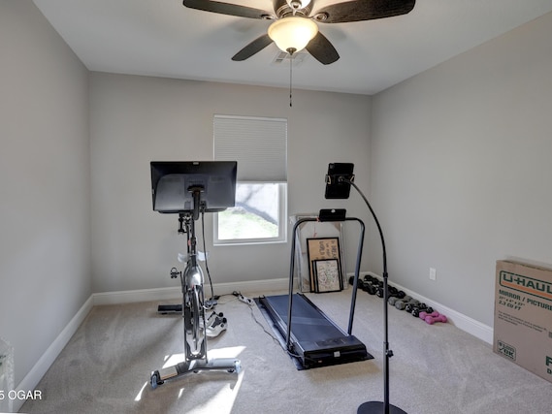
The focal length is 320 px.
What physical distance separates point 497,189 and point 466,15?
55.0 inches

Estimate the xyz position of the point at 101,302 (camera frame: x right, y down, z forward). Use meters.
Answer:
(-1.97, 1.08, 3.59)

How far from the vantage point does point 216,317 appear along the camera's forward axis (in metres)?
3.05

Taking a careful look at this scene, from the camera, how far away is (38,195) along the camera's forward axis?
7.33ft

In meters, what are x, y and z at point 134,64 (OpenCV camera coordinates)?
(-1.46, -1.48, 3.29)

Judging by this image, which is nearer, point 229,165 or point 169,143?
point 229,165

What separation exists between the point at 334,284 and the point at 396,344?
1.43 m

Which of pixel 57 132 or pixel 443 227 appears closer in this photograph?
pixel 57 132

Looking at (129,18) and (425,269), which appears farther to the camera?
(425,269)

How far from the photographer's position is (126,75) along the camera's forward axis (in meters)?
3.56

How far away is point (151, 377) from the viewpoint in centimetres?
218

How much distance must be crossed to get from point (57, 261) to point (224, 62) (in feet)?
7.81

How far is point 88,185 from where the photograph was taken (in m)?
3.45

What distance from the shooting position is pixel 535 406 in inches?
76.9

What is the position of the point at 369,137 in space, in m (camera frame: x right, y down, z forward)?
(1.31, -0.98, 4.44)

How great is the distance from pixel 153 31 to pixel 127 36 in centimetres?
27

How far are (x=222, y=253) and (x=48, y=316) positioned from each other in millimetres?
1904

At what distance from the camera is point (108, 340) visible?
2790mm

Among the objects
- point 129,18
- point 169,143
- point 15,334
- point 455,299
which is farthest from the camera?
point 169,143

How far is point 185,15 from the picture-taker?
7.76 ft

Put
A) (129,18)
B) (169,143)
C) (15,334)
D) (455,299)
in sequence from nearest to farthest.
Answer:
(15,334) → (129,18) → (455,299) → (169,143)

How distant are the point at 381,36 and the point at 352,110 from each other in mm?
1695

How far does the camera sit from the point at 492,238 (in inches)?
107
